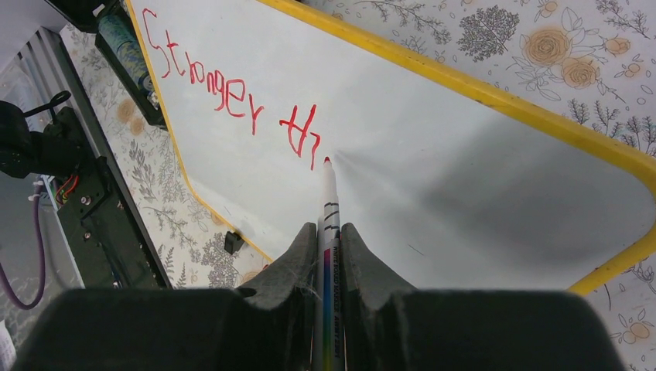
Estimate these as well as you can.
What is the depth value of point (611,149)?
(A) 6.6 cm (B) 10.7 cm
B

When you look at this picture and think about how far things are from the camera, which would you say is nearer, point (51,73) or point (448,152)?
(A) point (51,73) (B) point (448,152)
B

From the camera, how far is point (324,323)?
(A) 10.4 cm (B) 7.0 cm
A

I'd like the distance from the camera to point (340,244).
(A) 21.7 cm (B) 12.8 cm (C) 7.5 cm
B

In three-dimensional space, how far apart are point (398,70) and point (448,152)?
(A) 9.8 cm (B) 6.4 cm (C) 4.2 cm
C

